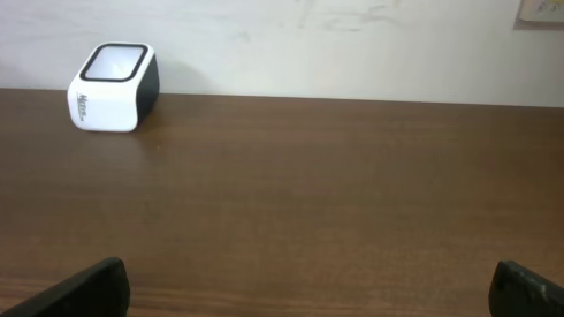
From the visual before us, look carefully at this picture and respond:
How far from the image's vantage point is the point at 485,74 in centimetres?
58.7

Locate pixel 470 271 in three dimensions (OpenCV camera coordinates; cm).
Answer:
(16.1, 9.6, 31.1)

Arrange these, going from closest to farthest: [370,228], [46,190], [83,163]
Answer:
1. [370,228]
2. [46,190]
3. [83,163]

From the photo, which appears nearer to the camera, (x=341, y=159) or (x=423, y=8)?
(x=341, y=159)

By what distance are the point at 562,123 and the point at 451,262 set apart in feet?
1.331

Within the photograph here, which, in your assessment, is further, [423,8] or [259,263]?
[423,8]

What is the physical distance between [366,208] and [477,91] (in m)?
0.366

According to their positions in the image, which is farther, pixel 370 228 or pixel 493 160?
pixel 493 160

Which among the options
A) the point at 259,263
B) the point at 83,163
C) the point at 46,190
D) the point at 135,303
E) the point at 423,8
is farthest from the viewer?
the point at 423,8

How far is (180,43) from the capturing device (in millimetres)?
596

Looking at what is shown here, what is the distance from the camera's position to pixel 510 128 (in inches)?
21.22

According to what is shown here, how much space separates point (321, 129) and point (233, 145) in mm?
129

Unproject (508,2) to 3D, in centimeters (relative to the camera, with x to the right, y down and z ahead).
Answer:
(33.9, -23.3, 52.4)

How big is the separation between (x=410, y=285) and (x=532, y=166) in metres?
0.277

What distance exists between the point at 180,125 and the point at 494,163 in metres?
0.426

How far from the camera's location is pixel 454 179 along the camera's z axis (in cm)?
42.7

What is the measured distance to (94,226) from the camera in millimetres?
364

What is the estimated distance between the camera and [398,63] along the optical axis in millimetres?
589

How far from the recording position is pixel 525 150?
0.486 metres

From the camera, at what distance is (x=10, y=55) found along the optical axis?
62.7 centimetres

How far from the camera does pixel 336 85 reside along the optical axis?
0.617m

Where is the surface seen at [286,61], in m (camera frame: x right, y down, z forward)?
(0.007, -0.157, 0.600)

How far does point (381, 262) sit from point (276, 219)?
4.21 inches
